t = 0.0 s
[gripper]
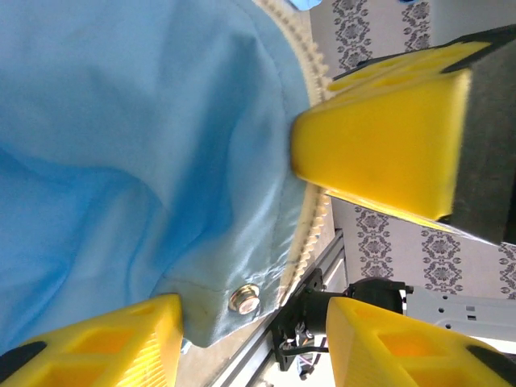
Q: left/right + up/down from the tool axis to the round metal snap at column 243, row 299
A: 4 mm to the left, 6 mm up
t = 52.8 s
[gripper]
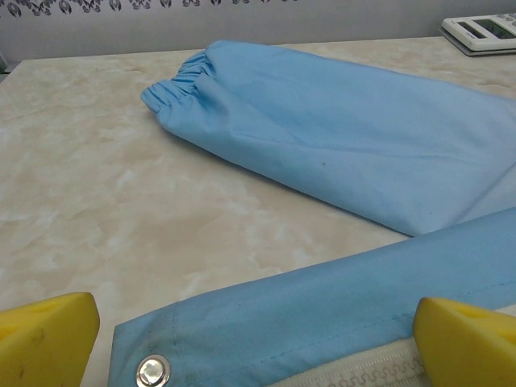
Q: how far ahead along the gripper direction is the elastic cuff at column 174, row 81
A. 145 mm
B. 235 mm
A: B
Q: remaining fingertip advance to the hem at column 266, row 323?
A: 5 mm
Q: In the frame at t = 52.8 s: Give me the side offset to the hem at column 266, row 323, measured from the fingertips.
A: 4 mm to the right
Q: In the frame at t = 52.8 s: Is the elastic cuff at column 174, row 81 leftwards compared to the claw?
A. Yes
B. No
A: A
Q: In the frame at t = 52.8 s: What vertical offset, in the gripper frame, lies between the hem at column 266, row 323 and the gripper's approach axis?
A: 11 mm down
